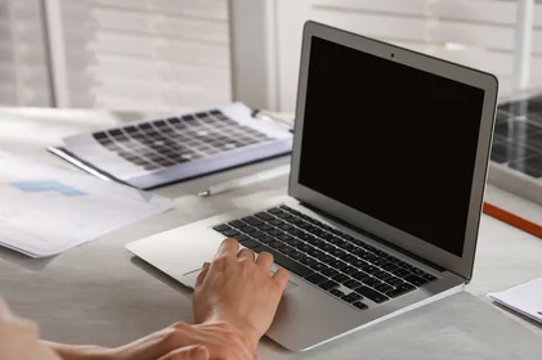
Kindly provide the distance between the orange pencil at (531,228) and the laptop at (362,189). Answer in meters. Roughly is fine. Number only. -> 0.2
How big is the laptop along its longest side in meters? Roughly is fine. Number only. -> 0.4
The laptop screen bezel width in meters? Roughly is fine. Number only. -> 0.3
Pick the farther one: the laptop keyboard or the document with grid chart. -> document with grid chart
How long is the document with grid chart please in meters? Roughly is fine. Number only. -> 0.3
